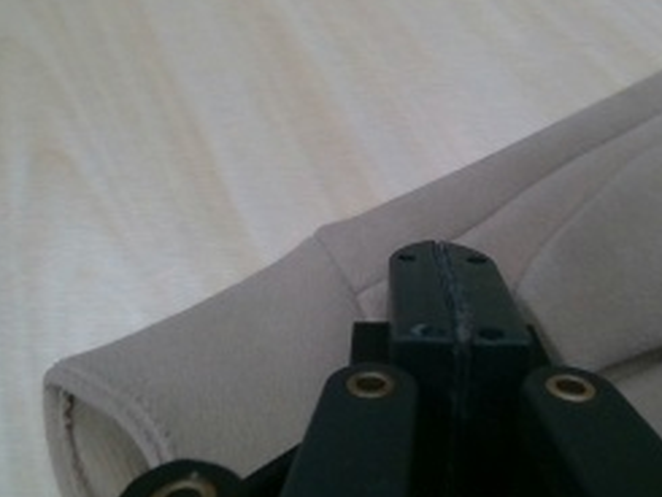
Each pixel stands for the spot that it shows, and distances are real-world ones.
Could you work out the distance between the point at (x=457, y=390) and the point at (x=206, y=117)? roughly 0.099 m
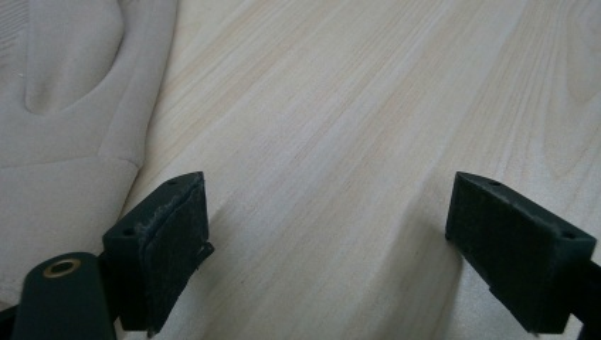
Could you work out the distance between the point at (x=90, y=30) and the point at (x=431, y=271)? roughly 0.186 m
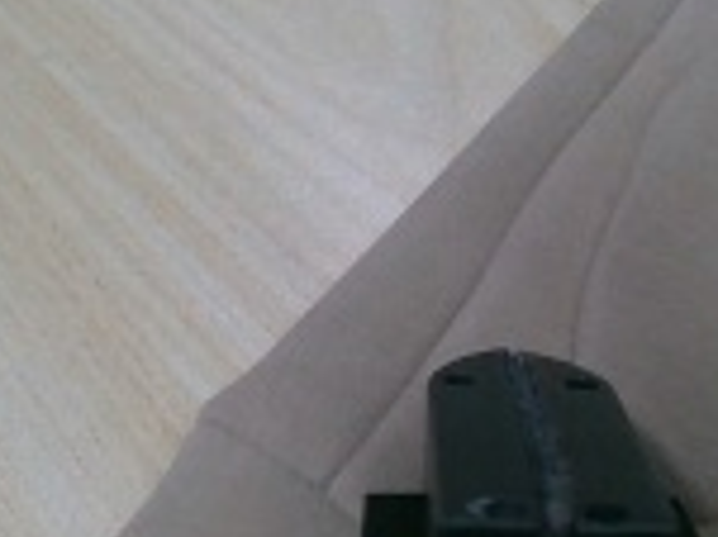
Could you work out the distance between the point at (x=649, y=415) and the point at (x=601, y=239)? roughly 0.024 m
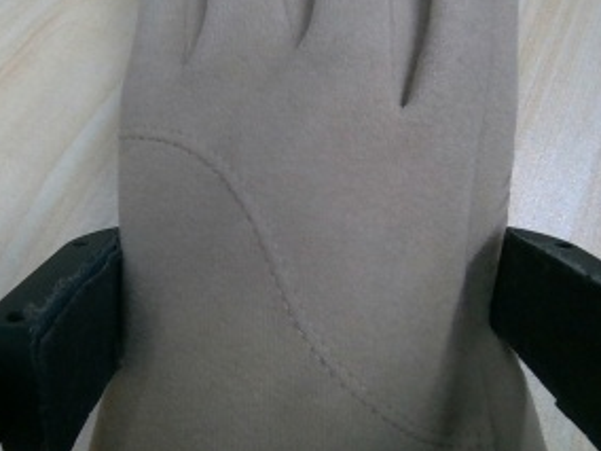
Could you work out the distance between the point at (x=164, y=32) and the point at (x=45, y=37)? roughly 0.041 m
